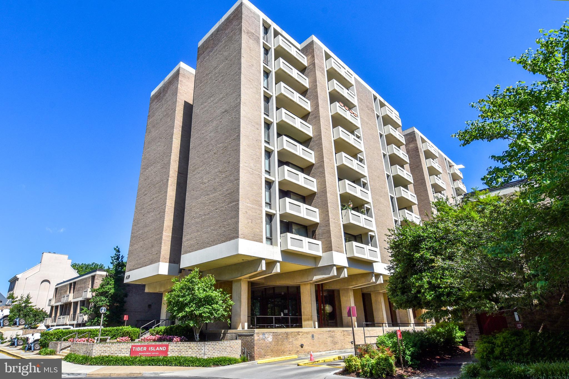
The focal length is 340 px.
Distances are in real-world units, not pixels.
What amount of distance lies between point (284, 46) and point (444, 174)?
40500 mm

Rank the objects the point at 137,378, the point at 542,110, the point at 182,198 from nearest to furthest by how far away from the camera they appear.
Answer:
the point at 542,110 → the point at 137,378 → the point at 182,198

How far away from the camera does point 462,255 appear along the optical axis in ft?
53.9

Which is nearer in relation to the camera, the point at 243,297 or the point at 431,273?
the point at 431,273

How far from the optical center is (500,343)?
14680 millimetres

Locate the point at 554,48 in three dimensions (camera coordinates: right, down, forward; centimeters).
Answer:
(1063, -556, 1333)

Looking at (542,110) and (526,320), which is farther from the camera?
(526,320)

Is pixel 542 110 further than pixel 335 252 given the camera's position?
No

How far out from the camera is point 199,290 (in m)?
23.3

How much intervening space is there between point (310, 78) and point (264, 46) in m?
5.91

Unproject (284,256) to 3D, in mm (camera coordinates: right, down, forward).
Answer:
(-11, 5262, 26422)

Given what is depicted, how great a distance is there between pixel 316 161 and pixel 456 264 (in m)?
18.1

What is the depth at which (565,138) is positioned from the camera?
11.0 metres

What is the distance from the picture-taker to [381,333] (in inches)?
1230

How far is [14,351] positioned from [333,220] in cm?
3059

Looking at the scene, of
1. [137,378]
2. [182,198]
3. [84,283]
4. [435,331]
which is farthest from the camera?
[84,283]

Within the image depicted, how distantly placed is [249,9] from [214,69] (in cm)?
649

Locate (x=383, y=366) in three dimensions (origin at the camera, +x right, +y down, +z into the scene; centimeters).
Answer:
(432, 776, 1484)

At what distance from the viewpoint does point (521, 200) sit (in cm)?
1238

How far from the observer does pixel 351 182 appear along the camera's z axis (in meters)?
33.6

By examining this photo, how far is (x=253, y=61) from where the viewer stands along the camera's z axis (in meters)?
30.9

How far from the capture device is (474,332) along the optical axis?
19.5 metres

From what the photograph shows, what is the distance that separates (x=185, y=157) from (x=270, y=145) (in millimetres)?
10947
